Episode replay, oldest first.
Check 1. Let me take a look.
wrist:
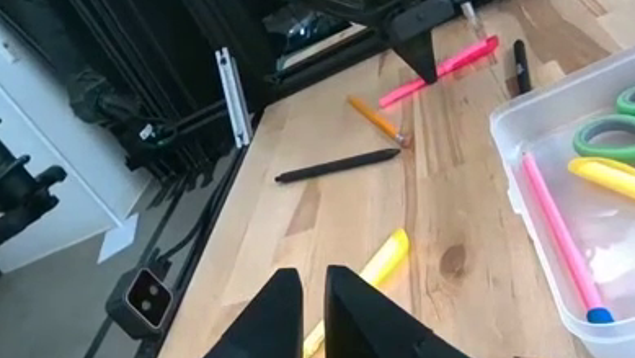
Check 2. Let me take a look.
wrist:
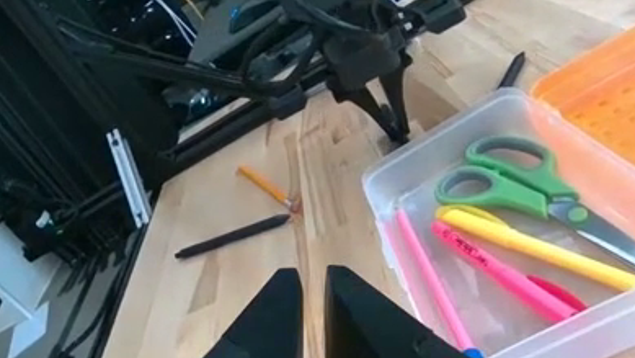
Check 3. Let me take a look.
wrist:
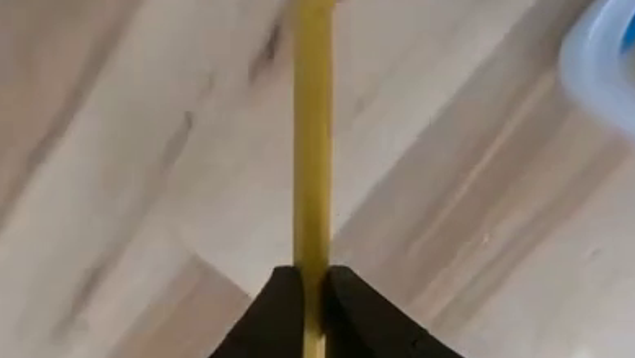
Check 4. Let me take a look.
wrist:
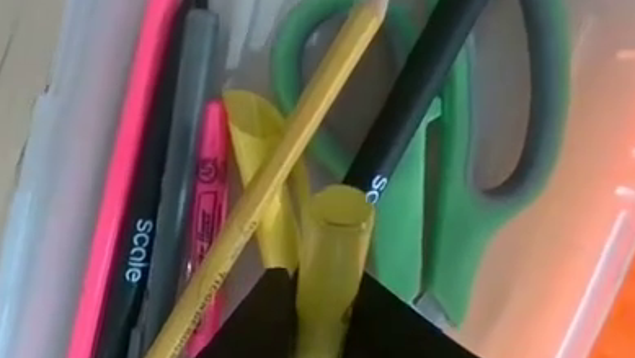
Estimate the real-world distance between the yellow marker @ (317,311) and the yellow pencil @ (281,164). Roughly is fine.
about 5 centimetres
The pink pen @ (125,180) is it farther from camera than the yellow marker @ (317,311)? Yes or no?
yes
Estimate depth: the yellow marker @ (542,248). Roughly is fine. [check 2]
about 31 centimetres
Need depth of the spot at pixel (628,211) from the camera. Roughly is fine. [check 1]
about 32 centimetres
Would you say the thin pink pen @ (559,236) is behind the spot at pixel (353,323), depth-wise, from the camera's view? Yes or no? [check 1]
yes
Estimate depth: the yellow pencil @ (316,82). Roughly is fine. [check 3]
about 10 centimetres
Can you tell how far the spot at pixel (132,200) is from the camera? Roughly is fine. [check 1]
about 347 centimetres
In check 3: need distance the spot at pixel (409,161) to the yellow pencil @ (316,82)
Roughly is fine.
about 8 centimetres
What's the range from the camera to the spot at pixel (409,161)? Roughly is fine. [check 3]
about 17 centimetres
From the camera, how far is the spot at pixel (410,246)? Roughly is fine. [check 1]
about 39 centimetres
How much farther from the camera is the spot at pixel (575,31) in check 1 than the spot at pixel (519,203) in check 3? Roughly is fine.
35 centimetres
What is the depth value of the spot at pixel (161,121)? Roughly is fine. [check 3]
about 16 centimetres
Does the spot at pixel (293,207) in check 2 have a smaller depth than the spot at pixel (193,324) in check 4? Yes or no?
no
